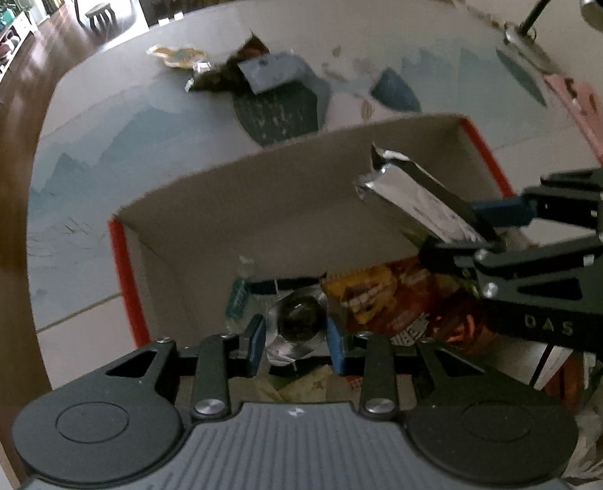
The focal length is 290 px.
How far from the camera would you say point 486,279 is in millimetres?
89

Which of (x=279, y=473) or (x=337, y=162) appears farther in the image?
(x=337, y=162)

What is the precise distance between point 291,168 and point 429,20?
1.887ft

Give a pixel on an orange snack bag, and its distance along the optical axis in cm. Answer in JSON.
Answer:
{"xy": [387, 303], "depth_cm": 19.9}

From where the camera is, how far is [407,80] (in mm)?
350

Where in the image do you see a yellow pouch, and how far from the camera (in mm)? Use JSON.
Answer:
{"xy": [179, 56], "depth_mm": 324}

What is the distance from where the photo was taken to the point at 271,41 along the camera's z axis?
35.5cm

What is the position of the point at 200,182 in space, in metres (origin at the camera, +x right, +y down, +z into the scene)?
(-0.061, -0.039, 0.167)

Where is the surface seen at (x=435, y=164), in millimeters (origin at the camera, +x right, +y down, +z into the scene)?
(134, -81, 261)

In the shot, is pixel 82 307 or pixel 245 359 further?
pixel 82 307

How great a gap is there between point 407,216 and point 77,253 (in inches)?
11.96

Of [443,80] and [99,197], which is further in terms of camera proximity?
[443,80]

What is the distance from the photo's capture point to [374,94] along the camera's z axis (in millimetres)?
332

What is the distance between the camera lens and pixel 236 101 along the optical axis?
0.308 m

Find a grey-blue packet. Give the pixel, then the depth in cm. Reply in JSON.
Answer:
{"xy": [275, 72], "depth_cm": 30.6}

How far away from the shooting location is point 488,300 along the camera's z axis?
8.4 cm

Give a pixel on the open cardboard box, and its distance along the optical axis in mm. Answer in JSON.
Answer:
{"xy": [237, 210], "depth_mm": 214}

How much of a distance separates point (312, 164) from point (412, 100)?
24.0 cm

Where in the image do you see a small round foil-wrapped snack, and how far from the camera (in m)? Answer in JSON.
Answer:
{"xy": [296, 323], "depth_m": 0.145}

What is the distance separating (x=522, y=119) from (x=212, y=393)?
574 millimetres

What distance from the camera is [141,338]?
12.6cm

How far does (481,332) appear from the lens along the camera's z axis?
180mm
